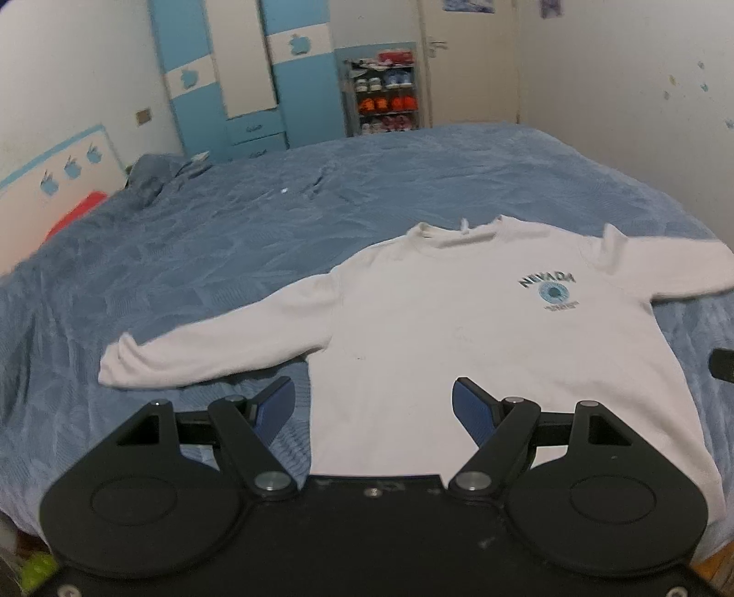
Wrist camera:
blue bed position in the image = (230, 248)
camera-to-point (457, 285) distance = 549 mm
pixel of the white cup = not found
range point (98, 246) to the white sweatshirt seen at (482, 331) = 1144 mm
